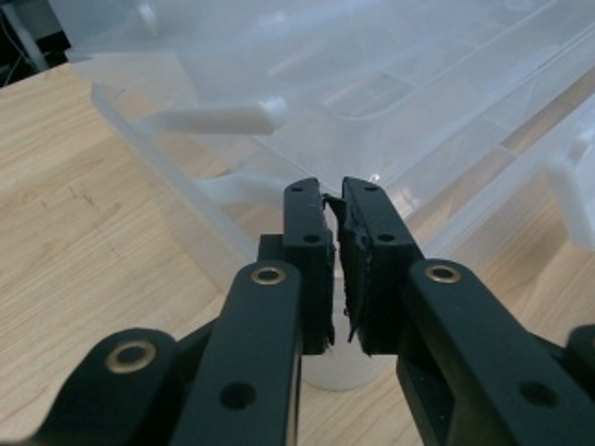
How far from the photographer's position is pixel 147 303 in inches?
9.28

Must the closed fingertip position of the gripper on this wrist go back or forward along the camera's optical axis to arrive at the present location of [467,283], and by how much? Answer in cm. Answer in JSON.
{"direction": "back", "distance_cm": 3.6}

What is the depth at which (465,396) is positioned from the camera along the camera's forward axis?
0.185ft

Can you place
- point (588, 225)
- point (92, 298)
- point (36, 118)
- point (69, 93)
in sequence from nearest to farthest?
point (588, 225) → point (92, 298) → point (36, 118) → point (69, 93)

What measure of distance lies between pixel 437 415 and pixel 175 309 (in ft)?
0.62

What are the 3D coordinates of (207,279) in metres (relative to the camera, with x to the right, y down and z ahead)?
(-0.054, 0.034, 0.244)

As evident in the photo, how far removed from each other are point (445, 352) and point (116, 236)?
0.25m

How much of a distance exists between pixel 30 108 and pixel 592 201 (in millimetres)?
445

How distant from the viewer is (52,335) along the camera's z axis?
22.7 cm

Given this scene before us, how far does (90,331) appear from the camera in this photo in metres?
0.23

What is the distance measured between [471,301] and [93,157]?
331 mm

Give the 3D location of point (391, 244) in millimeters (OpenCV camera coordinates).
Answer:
(19, 4, 83)

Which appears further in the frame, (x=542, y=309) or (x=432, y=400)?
(x=542, y=309)

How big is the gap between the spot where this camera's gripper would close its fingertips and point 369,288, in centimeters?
2.9

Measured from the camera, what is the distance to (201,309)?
232mm

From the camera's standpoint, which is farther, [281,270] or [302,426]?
[302,426]

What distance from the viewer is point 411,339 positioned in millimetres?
82

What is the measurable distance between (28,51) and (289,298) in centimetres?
171.6

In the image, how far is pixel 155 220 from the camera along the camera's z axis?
279mm

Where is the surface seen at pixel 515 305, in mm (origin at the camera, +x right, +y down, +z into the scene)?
(121, 46, 221)

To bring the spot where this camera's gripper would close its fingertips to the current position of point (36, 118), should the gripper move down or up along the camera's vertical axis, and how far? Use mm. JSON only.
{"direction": "up", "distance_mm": 98}

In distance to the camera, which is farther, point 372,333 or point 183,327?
point 183,327

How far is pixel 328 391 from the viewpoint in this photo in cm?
19.9

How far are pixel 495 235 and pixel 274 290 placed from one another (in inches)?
8.40

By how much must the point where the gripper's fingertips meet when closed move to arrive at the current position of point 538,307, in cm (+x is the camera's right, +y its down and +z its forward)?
(12.2, 4.5, 10.9)

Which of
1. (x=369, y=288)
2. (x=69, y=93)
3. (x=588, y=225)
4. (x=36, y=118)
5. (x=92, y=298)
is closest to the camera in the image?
(x=369, y=288)

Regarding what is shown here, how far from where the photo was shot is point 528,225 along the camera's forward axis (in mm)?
255
